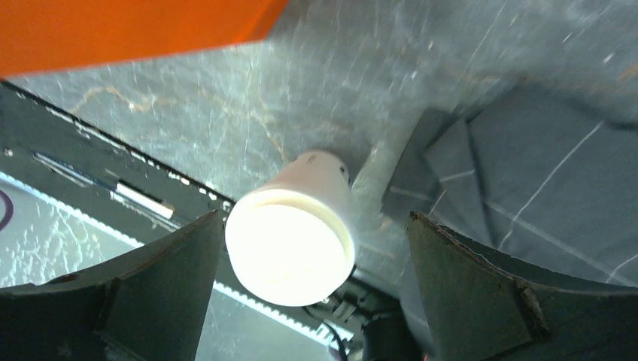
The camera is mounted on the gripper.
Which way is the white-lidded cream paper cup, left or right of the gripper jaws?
Left
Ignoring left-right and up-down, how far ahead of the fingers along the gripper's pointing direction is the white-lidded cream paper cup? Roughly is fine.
Approx. 24 mm
